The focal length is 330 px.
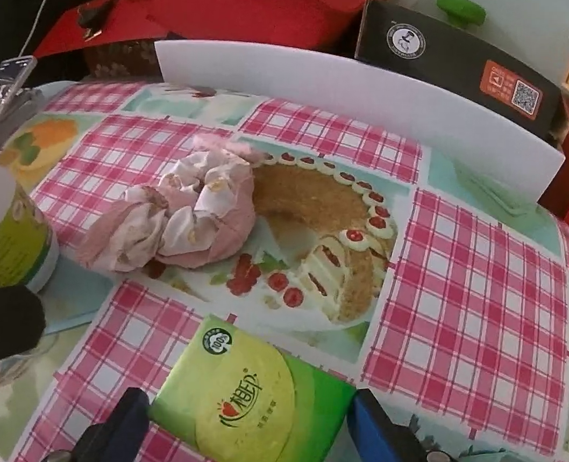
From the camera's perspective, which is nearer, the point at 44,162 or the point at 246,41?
the point at 44,162

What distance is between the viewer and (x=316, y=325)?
139 mm

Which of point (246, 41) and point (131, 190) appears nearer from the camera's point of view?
point (131, 190)

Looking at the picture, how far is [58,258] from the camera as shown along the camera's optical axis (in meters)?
0.162

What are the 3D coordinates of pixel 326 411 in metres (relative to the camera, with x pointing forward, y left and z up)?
(0.095, -0.015, -0.058)

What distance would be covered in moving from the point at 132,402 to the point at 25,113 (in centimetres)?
37.5

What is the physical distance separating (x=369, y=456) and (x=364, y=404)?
0.018 m

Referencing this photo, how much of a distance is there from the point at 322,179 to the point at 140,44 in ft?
1.461

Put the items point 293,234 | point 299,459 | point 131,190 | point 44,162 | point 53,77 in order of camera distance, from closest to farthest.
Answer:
point 299,459 → point 131,190 → point 293,234 → point 44,162 → point 53,77

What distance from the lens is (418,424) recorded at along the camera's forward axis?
0.112m

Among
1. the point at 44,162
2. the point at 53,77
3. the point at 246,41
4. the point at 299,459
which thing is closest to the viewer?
the point at 299,459

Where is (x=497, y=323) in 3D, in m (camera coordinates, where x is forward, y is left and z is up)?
(0.141, -0.112, -0.040)

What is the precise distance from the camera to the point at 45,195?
0.631ft

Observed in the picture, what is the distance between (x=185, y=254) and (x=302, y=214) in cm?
6.5

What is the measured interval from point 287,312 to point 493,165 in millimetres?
226

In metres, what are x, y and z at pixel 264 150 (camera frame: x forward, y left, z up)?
(0.208, 0.011, 0.052)

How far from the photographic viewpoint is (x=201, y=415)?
0.301ft

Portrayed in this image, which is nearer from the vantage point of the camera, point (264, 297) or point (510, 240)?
point (264, 297)

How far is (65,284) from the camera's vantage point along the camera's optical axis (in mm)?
151

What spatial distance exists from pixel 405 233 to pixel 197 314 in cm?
11.5

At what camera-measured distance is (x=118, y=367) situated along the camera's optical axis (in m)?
0.123

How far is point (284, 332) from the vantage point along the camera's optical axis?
0.136m

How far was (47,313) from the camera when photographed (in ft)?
0.459
